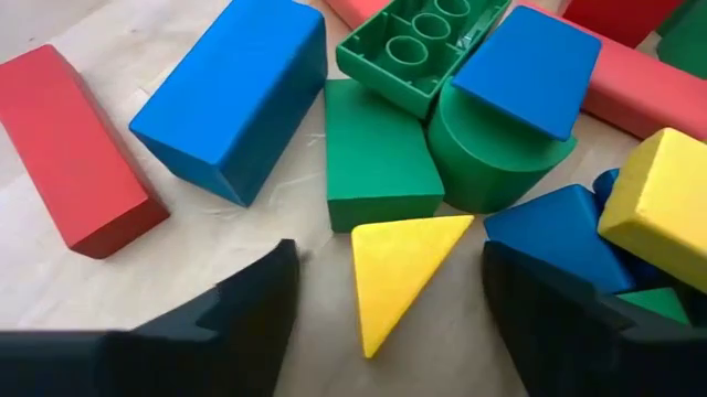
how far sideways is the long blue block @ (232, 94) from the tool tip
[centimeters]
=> Measured sideways from the fingers, the position of the long blue block @ (232, 94) is 4.3 centimeters to the left.
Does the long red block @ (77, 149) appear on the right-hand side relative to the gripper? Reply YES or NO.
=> NO.
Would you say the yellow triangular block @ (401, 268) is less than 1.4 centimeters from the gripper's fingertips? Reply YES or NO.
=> NO.
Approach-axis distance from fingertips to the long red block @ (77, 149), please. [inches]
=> Depth-wise, along the approach, the long red block @ (77, 149) lies in front of the fingers by 0.3 inches.
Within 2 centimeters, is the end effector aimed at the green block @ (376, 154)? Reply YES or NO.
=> NO.
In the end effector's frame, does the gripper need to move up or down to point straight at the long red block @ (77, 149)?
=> In gripper coordinates, the vertical direction toward the long red block @ (77, 149) is up.
